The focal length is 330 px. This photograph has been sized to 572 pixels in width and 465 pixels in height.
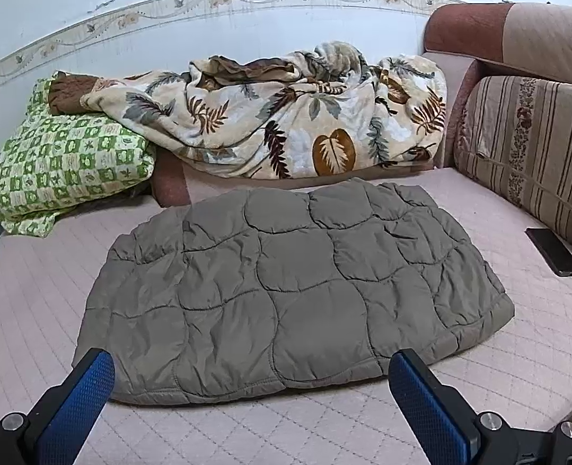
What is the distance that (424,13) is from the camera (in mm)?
964

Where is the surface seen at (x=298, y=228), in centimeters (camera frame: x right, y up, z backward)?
(1.7, 0.6, -43.0)

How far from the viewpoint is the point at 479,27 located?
0.714 m

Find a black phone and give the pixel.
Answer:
(554, 252)

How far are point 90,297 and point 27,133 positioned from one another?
67.0cm

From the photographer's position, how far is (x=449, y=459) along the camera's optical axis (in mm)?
63

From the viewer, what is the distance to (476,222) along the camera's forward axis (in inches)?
24.58

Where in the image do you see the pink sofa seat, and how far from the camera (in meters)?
(255,448), 0.271 meters

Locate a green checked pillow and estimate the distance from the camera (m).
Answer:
(64, 167), 0.639 m

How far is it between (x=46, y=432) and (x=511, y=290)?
57.4 centimetres

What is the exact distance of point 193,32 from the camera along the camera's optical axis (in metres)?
0.877

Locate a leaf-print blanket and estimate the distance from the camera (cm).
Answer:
(281,120), 79.4 cm

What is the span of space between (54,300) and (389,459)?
57.3cm

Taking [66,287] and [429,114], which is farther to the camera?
[429,114]

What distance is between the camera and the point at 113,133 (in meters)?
0.660

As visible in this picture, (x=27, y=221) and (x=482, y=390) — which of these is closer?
(x=482, y=390)

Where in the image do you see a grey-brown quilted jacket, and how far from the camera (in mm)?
(287, 289), 347 mm

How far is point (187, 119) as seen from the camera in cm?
73.7

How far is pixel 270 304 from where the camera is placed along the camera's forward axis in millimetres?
334

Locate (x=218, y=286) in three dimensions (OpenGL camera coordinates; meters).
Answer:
(-0.075, -0.059, -0.354)

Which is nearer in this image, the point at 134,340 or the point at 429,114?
the point at 134,340

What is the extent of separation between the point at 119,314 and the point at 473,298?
428mm
